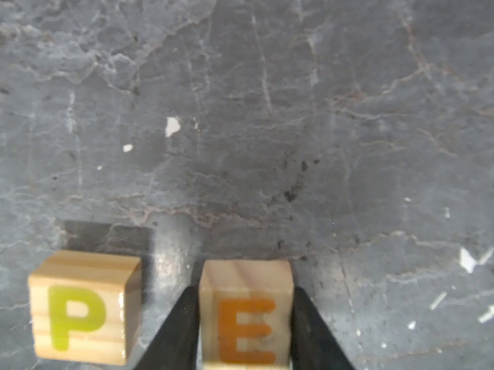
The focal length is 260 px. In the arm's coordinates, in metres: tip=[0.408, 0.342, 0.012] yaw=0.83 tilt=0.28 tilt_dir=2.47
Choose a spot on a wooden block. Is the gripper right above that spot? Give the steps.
Wooden block: at (85, 288)
Going straight down, the gripper lands at: (248, 299)
Error right in the picture ~ -0.049 m
Error up in the picture ~ 0.014 m
Picture right, in the arm's axes = (cos(yaw), sin(yaw)) = (cos(0.83), sin(0.83)) = (0.675, 0.738)
Picture up, in the arm's axes = (-sin(yaw), cos(yaw)) = (-0.738, 0.675)
Move = error right * picture right + error up * picture up = -0.049 * (0.675, 0.738) + 0.014 * (-0.738, 0.675) = (-0.043, -0.027) m
New position = tip + move = (0.408, 0.342) + (-0.043, -0.027) = (0.365, 0.315) m
Distance to move = sqrt((-0.043)**2 + (-0.027)**2) = 0.051 m
Lined up (within 0.02 m)? 0.051 >= 0.02, so no
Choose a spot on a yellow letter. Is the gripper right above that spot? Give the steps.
Yellow letter: at (65, 323)
Going straight down, the gripper lands at: (248, 299)
Error right in the picture ~ -0.058 m
Error up in the picture ~ 0.001 m
Picture right, in the arm's axes = (cos(yaw), sin(yaw)) = (cos(0.83), sin(0.83)) = (0.675, 0.738)
Picture up, in the arm's axes = (-sin(yaw), cos(yaw)) = (-0.738, 0.675)
Move = error right * picture right + error up * picture up = -0.058 * (0.675, 0.738) + 0.001 * (-0.738, 0.675) = (-0.040, -0.042) m
New position = tip + move = (0.408, 0.342) + (-0.040, -0.042) = (0.368, 0.300) m
Distance to move = sqrt((-0.040)**2 + (-0.042)**2) = 0.058 m
Lined up (within 0.02 m)? 0.058 >= 0.02, so no
